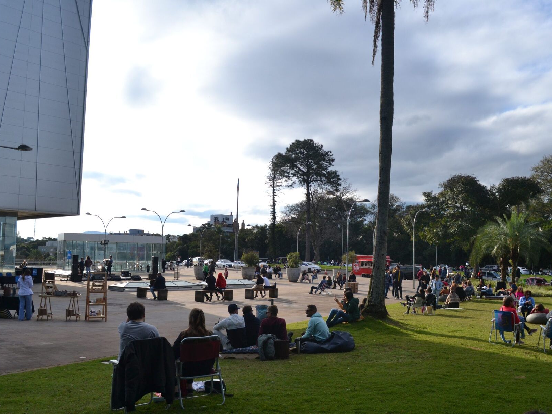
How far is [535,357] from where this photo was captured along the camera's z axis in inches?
369

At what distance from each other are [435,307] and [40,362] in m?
15.0

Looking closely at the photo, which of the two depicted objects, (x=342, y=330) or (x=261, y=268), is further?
(x=261, y=268)

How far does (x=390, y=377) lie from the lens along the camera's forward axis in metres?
7.39

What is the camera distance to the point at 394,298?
26.5 metres

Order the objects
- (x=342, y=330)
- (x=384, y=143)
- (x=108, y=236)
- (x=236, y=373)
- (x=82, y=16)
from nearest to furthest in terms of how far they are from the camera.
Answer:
(x=236, y=373) < (x=342, y=330) < (x=384, y=143) < (x=82, y=16) < (x=108, y=236)

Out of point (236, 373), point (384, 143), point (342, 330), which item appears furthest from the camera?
point (384, 143)

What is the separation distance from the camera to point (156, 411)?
18.3ft

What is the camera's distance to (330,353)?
9.61m

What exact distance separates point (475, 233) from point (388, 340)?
38.3m

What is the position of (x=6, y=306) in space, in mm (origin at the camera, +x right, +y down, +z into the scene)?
(-8410, 3107, 15023)

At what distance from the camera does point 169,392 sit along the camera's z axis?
5.42 meters

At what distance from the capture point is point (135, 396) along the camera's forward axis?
5.09 metres

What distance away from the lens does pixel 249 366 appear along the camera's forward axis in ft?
27.5

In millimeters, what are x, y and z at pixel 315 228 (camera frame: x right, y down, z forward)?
(5508, 3033, 67782)

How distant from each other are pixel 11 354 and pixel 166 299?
13.4 meters

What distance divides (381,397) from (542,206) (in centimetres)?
6078

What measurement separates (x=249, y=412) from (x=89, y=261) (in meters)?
33.8

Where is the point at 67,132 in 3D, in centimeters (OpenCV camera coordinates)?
(-1597, -574, 3696)

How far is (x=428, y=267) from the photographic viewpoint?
74.5 meters

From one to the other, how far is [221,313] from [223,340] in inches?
329

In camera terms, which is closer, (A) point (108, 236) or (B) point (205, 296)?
(B) point (205, 296)

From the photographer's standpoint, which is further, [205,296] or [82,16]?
[82,16]
